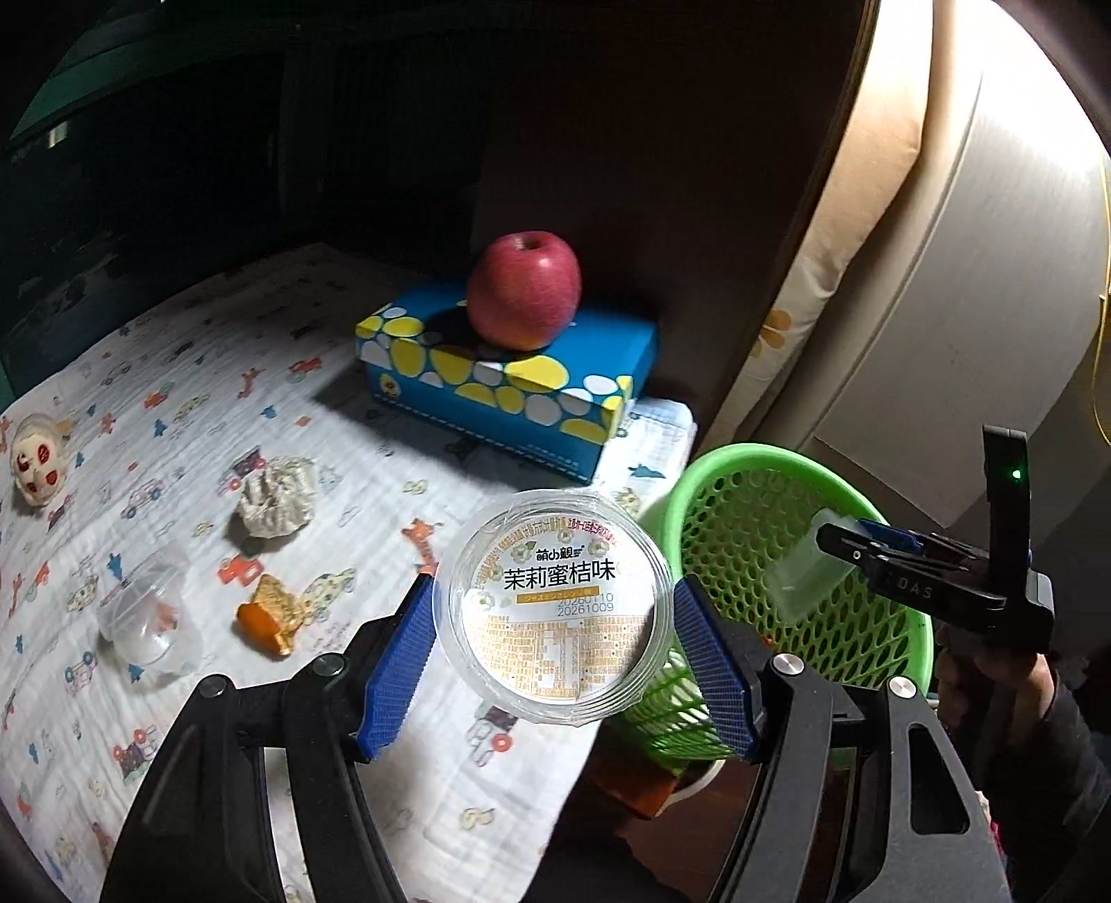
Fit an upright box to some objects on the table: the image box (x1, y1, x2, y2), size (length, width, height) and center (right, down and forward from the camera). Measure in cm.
- crumpled white paper: [237, 457, 317, 538], [6.1, 4.5, 5.3], [-19.1, 3.5, 25.3] cm

